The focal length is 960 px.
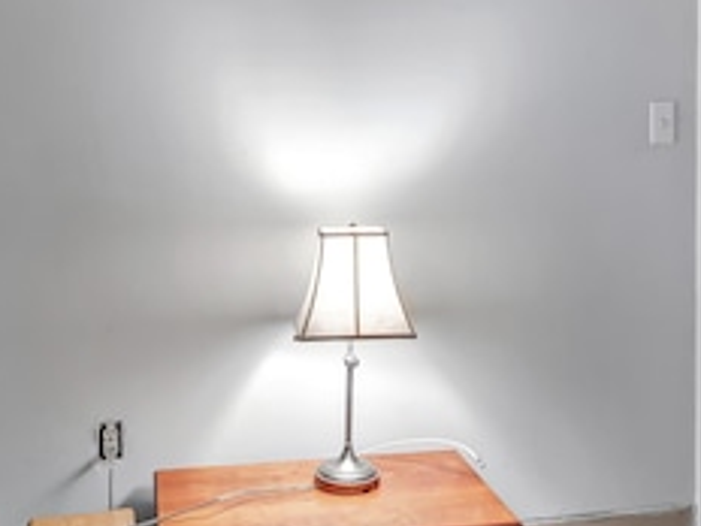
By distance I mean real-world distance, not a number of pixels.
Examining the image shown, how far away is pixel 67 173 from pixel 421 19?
112cm

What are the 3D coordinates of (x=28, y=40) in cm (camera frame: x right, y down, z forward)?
(-86, -59, 252)

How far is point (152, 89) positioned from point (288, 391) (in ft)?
3.11

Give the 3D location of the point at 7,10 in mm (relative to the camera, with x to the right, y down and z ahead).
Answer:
(-913, -669, 2498)

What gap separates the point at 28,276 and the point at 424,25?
135 centimetres

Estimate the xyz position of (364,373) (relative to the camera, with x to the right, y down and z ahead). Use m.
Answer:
(0.03, 0.33, 2.88)

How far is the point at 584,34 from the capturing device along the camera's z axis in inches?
119

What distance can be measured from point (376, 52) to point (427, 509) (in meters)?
1.29

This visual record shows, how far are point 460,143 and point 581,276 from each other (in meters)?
0.57

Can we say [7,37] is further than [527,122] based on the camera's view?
No

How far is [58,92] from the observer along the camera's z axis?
255cm

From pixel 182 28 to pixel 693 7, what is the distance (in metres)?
1.61

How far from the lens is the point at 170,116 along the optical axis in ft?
8.68

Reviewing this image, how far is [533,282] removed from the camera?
302cm

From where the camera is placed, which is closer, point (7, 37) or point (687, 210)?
point (7, 37)

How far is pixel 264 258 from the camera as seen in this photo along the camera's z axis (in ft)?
9.02

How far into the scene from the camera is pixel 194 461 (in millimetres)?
2723

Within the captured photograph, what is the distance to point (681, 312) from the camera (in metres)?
3.17

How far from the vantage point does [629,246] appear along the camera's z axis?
311 centimetres

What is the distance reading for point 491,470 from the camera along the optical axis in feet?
9.84
